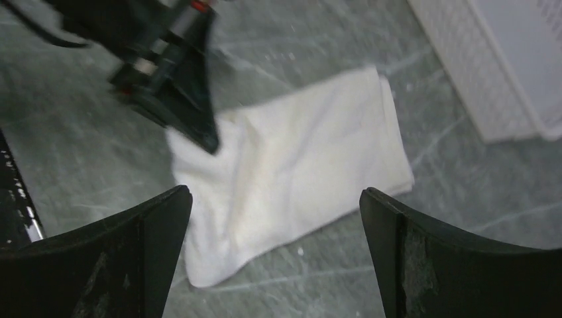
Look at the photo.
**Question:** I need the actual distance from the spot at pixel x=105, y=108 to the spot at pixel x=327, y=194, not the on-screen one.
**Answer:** about 26.6cm

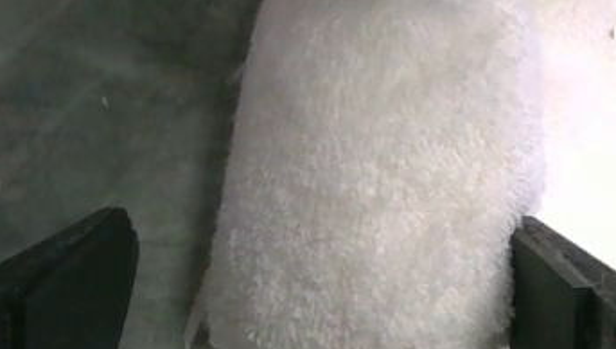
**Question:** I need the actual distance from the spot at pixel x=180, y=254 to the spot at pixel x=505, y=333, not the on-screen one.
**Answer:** about 6.8cm

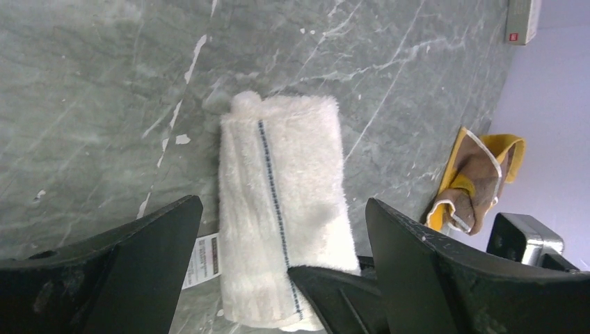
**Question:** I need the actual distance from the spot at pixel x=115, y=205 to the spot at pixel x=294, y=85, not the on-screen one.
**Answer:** about 14.8cm

